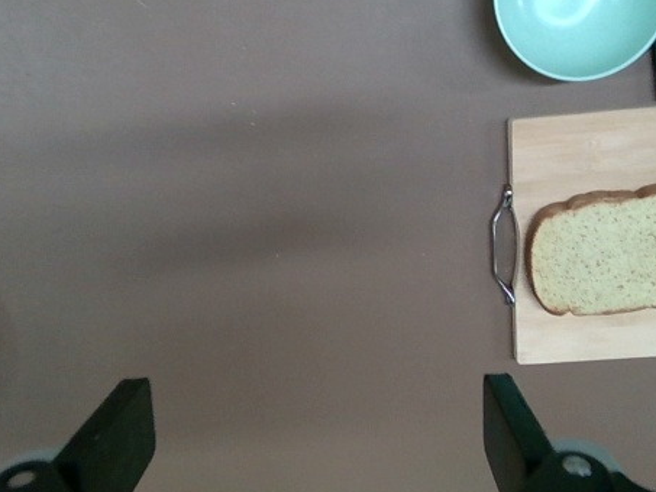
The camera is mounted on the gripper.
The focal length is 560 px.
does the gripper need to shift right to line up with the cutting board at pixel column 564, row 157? Yes
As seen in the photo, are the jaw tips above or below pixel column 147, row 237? Below
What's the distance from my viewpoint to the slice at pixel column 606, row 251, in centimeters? 48.9 centimetres
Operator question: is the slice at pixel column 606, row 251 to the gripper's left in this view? No
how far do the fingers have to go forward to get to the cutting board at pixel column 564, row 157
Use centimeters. 32.9 centimetres
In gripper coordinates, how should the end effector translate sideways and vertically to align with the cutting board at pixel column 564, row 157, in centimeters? 19.4 centimetres to the right, 4.2 centimetres up
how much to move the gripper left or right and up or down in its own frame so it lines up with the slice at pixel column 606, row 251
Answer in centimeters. 23.2 centimetres to the right, 4.0 centimetres down
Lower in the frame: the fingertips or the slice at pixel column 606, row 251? The fingertips
